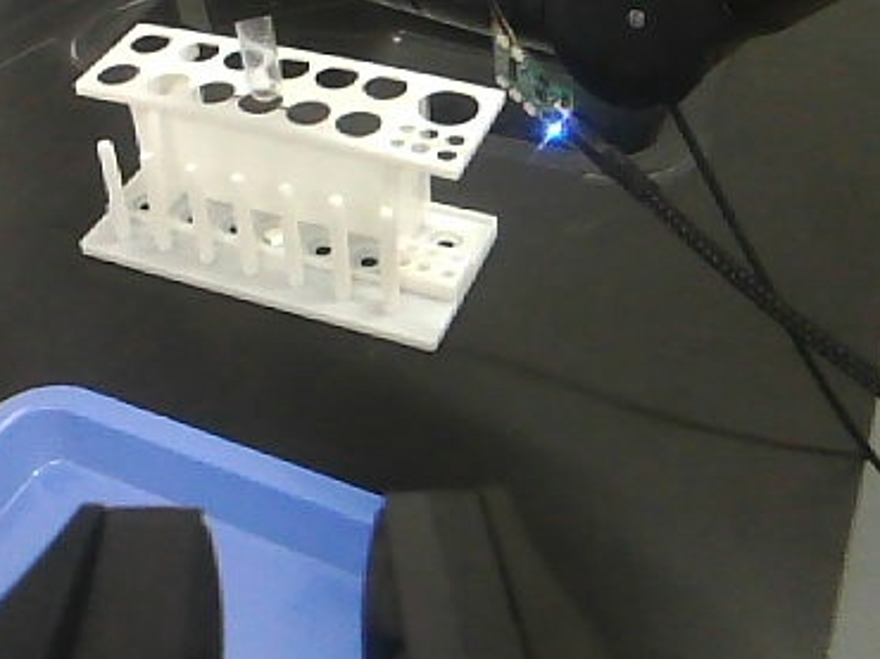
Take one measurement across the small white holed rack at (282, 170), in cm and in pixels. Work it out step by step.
Real span ≈ 13.6 cm
Endpoints: (254, 301), (309, 53)
Apparent span = √((309 − 254)² + (301 − 53)²) = 254 px
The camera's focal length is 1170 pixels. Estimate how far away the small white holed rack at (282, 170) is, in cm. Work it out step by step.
Depth = focal length × real span / apparent span = 1170 × 13.6 / 254 = 62.6 cm
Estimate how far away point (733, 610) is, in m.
0.473
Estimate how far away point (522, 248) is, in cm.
64.0
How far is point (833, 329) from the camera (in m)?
0.578
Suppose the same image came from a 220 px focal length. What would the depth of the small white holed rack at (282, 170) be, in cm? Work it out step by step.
Depth = focal length × real span / apparent span = 220 × 13.6 / 254 = 11.8 cm
